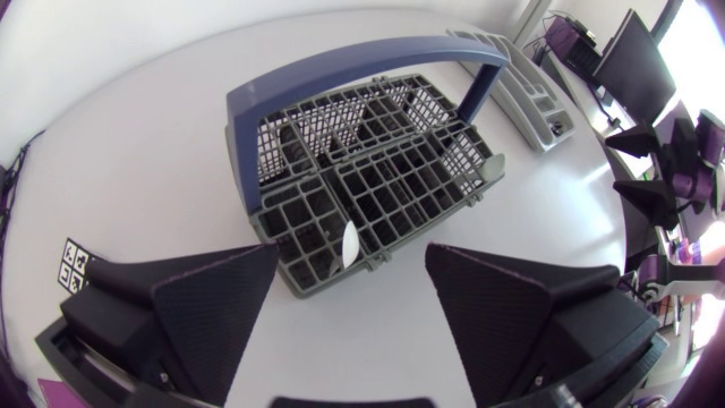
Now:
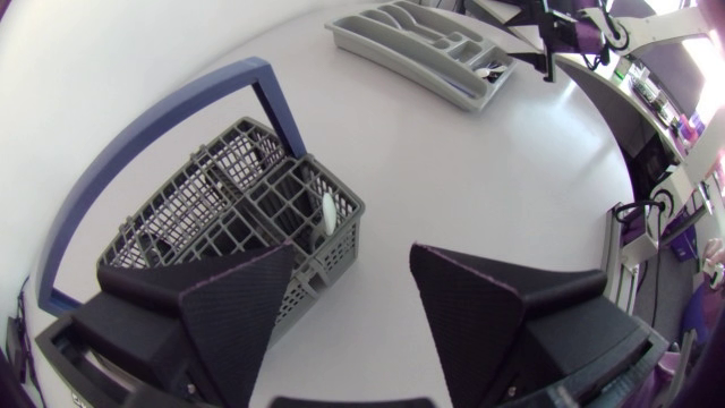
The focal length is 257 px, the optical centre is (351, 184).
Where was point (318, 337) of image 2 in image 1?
[401, 273]
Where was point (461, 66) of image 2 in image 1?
[540, 114]
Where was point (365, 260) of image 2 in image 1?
[450, 223]
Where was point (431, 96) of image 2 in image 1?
[511, 126]
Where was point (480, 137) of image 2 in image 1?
[538, 172]
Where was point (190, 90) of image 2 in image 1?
[481, 48]
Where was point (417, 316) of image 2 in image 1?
hidden
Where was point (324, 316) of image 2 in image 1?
[410, 257]
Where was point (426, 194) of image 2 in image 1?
[497, 194]
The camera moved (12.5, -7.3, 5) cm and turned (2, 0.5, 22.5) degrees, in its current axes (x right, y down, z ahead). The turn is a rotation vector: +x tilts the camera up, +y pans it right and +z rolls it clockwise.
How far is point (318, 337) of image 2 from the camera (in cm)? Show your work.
Match in image 1: (401, 273)
Lens distortion: too large to triangulate
Estimated depth ≈ 22.7 cm
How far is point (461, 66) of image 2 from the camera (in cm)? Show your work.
Match in image 1: (540, 114)
Lens distortion: too large to triangulate
Estimated depth ≈ 40.4 cm
